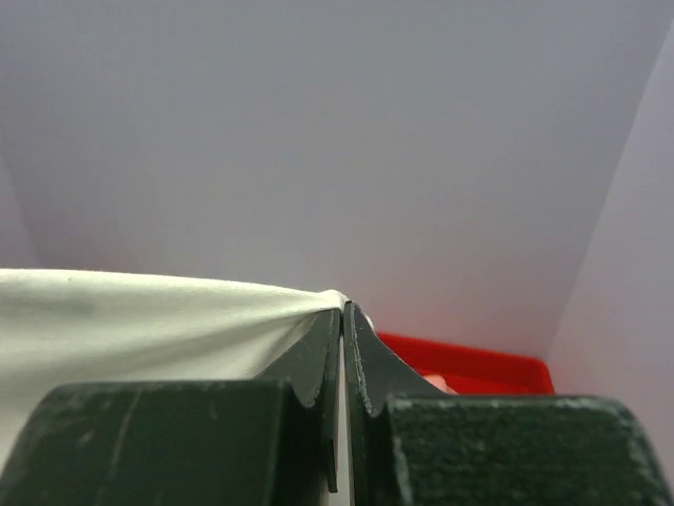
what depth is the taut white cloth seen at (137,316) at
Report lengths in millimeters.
Somewhere near 157 mm.
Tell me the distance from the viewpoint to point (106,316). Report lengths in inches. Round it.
Roughly 6 in from the viewpoint.
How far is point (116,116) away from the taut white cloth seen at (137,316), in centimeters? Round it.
It comes to 77 cm.
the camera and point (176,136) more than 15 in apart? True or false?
true
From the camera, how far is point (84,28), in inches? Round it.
Somewhere near 28 in.
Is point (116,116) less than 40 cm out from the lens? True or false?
false
